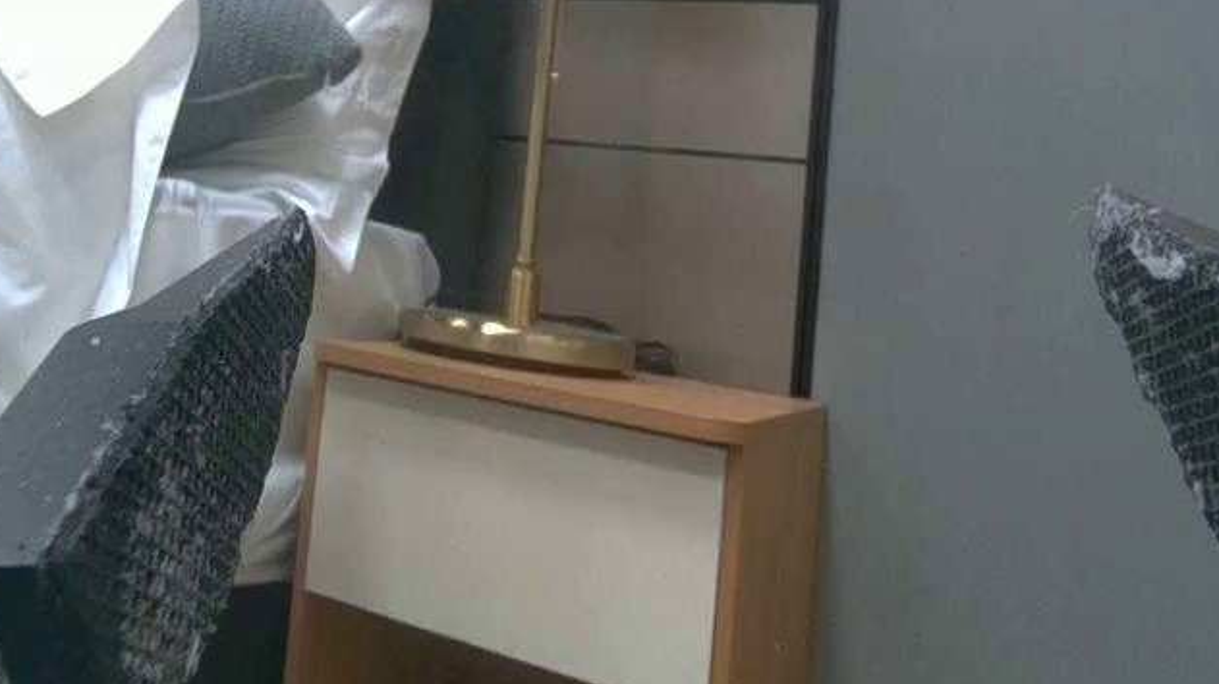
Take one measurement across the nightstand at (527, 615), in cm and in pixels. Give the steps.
Physical size ≈ 46.4 cm
Edge pixels: (294, 600), (810, 635)
Size in the image = √((810 − 294)² + (635 − 600)²) = 517 px
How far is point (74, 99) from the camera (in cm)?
55.0
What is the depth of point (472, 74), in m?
1.074
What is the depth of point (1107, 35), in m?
0.848
